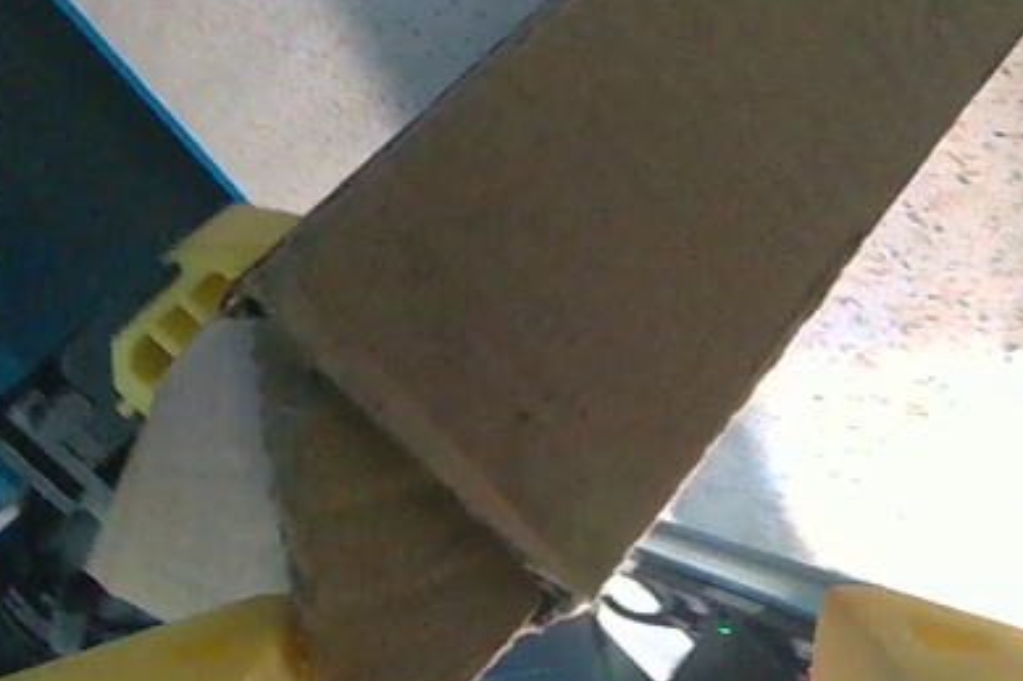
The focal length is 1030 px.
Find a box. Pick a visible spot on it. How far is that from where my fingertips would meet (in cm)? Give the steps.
Where the fingertips would meet: at (568, 640), depth ~ 9.3 cm
Box: at (524, 319), depth ~ 8.9 cm
Ahead = object depth - fingertip depth = 8.9 - 9.3 = -0.4 cm
Right of the fingertips ~ -0.4 cm
Down from the fingertips ~ -2.9 cm
Distance = sqrt(ahead**2 + right**2 + down**2) = sqrt((-0.4)**2 + (-0.4)**2 + (-2.9)**2) = 3.0 cm
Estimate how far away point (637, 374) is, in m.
0.093
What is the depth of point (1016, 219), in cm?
21.8
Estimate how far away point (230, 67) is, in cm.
50.5
